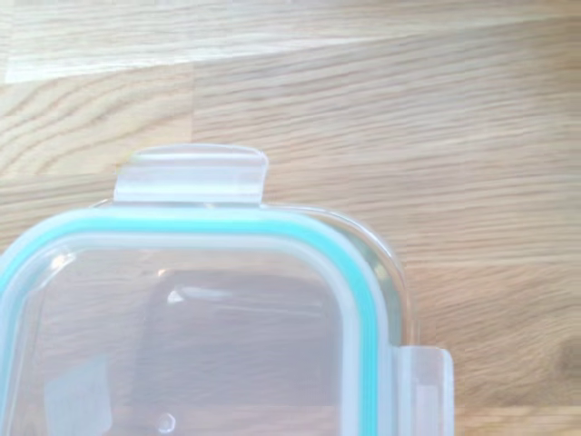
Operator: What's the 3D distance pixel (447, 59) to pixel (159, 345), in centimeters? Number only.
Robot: 16.9
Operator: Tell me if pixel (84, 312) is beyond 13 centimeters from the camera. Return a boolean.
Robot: True
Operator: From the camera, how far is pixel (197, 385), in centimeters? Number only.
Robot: 21.7
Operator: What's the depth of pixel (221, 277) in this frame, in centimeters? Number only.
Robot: 22.1
